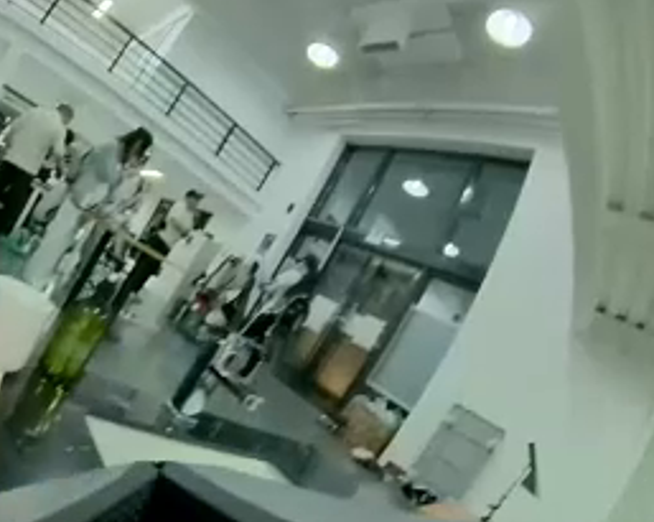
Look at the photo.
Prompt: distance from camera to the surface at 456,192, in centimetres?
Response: 596.1 centimetres

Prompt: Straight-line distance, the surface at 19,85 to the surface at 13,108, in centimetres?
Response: 33.2 centimetres

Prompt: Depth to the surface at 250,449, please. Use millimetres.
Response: 666 millimetres

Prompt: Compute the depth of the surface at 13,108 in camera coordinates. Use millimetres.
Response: 3752 millimetres

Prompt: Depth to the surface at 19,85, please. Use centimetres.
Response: 372.8 centimetres

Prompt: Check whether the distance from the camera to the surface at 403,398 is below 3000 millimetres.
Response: No

